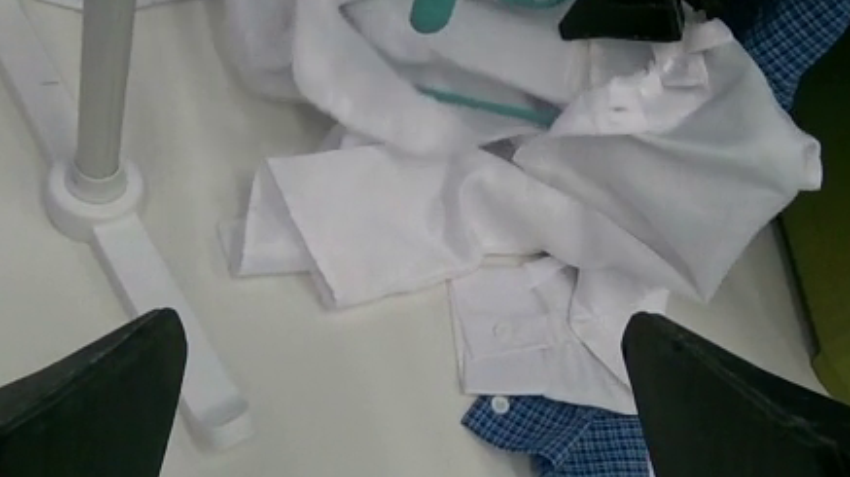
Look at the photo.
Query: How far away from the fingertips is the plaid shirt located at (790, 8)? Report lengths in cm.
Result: I'd put it at 43.4 centimetres.
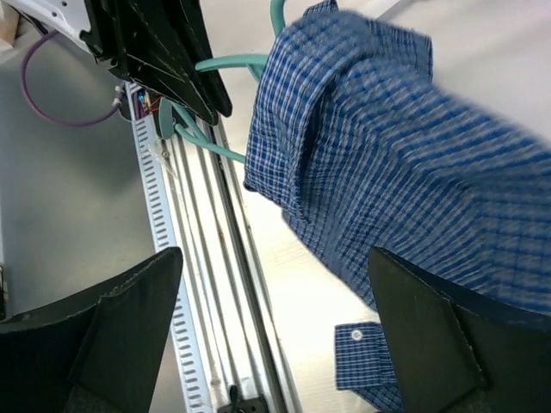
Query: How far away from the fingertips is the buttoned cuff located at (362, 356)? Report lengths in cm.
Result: I'd put it at 30.1 centimetres.
